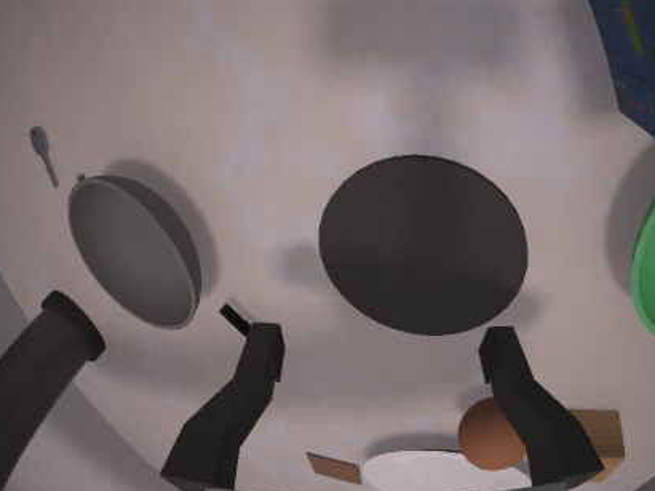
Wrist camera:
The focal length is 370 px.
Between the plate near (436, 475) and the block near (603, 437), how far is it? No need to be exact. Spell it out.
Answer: fifteen centimetres
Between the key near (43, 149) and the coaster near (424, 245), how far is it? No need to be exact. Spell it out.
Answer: twenty-five centimetres
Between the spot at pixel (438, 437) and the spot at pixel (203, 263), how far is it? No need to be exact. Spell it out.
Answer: nineteen centimetres
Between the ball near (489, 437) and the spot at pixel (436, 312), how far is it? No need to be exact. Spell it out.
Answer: seven centimetres
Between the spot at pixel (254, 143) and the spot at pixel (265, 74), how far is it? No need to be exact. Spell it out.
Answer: three centimetres
